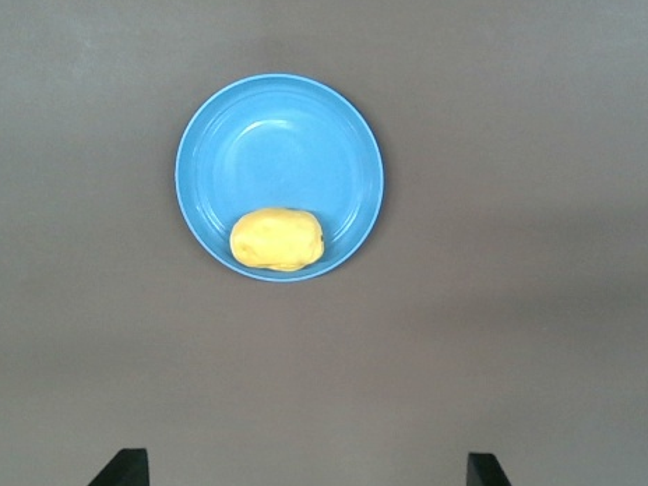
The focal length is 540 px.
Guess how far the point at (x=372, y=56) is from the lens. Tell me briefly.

The depth of the point at (x=372, y=56) is 516 mm.

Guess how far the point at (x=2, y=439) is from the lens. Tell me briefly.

The depth of the point at (x=2, y=439) is 616 mm.

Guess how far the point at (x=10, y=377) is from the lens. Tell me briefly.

The depth of the point at (x=10, y=377) is 600 mm.

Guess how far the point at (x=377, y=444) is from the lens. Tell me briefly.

The depth of the point at (x=377, y=444) is 597 mm.

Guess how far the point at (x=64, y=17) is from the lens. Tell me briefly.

The depth of the point at (x=64, y=17) is 519 mm.

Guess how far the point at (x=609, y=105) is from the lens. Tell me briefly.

The depth of the point at (x=609, y=105) is 516 mm.

